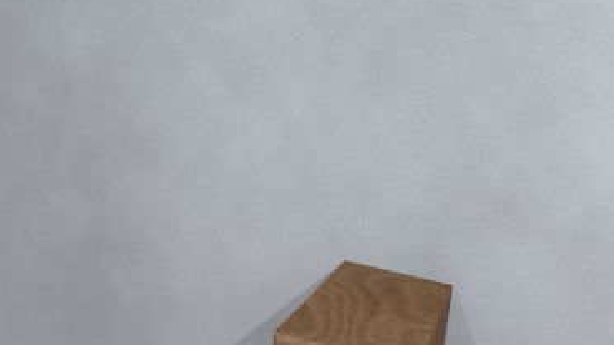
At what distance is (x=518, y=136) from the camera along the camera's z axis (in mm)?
149

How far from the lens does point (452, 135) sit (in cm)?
15.7

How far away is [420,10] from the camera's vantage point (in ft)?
0.50

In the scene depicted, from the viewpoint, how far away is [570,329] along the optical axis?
0.505 ft

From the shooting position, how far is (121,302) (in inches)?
8.74

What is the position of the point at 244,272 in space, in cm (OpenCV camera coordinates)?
(-2.1, 3.4, 19.6)

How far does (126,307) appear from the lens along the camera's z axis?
0.726 ft

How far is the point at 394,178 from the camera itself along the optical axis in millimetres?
167

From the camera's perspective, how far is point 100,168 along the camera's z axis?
0.21 metres

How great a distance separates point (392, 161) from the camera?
16.6 centimetres

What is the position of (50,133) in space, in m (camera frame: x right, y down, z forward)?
(-0.095, -0.015, 0.220)
